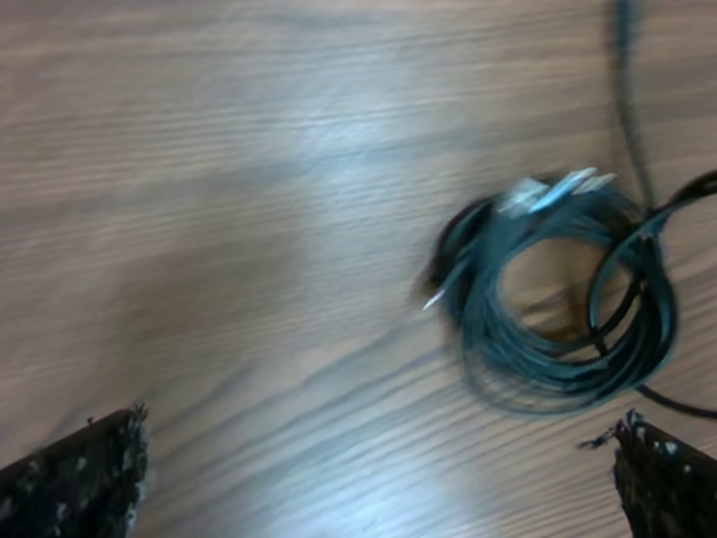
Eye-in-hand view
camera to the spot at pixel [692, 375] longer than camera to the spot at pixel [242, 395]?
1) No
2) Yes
2

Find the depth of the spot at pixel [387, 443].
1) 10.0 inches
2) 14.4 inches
1

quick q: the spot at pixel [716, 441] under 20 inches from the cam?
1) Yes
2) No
1

